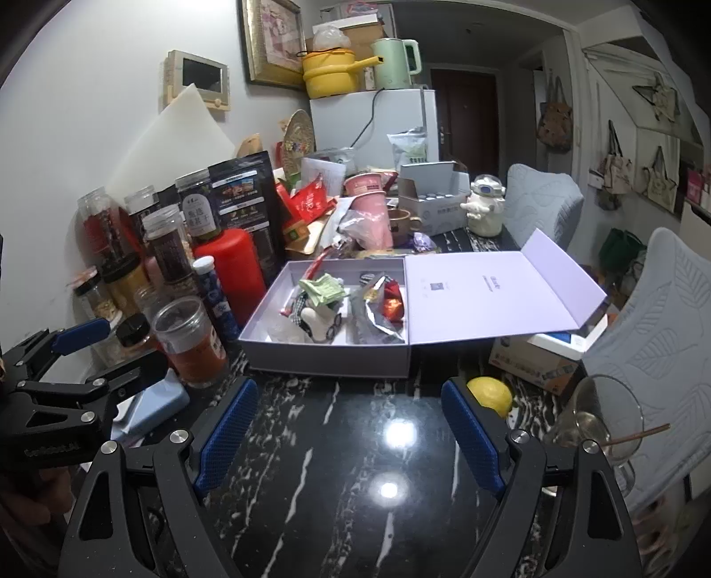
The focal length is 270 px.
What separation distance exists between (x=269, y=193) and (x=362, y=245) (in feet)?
0.681

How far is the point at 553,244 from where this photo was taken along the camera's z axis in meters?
0.343

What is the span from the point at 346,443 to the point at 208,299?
0.283 metres

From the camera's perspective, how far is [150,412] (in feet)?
0.905

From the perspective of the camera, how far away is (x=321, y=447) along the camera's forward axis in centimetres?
26.9

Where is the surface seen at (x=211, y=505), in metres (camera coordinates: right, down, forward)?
(-0.149, 0.218, 0.206)

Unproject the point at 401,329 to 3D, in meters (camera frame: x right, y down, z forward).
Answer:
(0.077, 0.040, 0.406)

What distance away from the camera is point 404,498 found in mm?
211

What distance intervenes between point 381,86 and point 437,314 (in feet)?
3.345

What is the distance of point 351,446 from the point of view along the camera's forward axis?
268mm

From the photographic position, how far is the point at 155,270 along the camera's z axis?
14.38 inches

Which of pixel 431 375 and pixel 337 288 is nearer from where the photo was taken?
pixel 431 375

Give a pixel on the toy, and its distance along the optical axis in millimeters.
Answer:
(318,323), 382 millimeters

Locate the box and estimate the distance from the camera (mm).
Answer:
(329, 358), 334 mm

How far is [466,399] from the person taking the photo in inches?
3.80

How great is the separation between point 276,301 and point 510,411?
399 millimetres

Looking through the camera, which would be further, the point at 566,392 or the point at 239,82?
the point at 239,82

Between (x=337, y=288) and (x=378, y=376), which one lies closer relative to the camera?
(x=378, y=376)

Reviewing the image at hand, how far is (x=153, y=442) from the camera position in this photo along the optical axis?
26.6 centimetres

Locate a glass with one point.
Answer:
(600,418)
